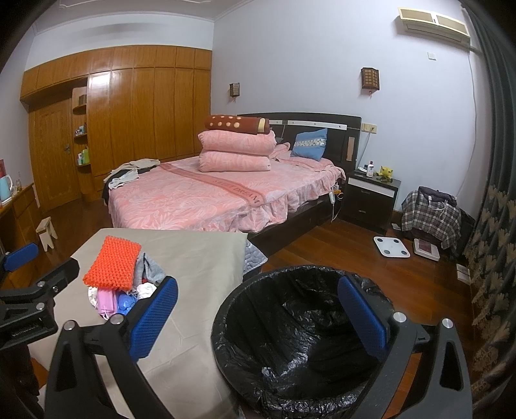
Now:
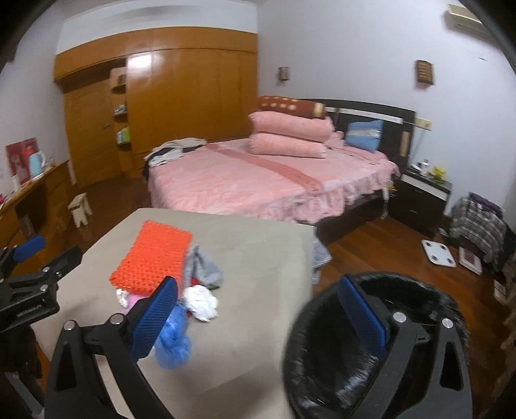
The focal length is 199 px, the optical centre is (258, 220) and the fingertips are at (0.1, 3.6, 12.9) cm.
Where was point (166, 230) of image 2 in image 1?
[122, 243]
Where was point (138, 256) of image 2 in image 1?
[102, 262]
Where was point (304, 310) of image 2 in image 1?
[228, 297]
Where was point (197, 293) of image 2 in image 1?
[147, 288]
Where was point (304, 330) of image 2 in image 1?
[227, 312]
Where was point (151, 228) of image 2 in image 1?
[110, 242]
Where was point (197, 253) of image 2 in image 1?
[144, 258]
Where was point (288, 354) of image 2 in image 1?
[214, 330]
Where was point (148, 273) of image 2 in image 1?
[110, 272]
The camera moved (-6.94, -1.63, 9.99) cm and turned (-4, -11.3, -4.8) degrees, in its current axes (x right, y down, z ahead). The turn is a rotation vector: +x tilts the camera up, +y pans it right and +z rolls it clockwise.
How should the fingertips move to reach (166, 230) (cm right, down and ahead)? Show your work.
In image 1: (122, 243)
Lens distortion: too large to triangulate
Depth: about 31.4 cm
Right of the camera: about -15.6 cm
Down from the camera: about 1.8 cm
Offset = (right, down, depth) - fingertips = (-15.6, 1.8, 31.4) - (0.1, 3.6, 12.9) = (-15.7, -1.8, 18.5) cm
Between the fingers? no
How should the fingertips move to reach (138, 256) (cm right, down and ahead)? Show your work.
In image 1: (102, 262)
Lens distortion: too large to triangulate
Depth: about 25.5 cm
Right of the camera: about -17.9 cm
Down from the camera: about 5.4 cm
Offset = (right, down, depth) - fingertips = (-17.9, 5.4, 25.5) - (0.1, 3.6, 12.9) = (-18.0, 1.8, 12.6) cm
Between the fingers? no
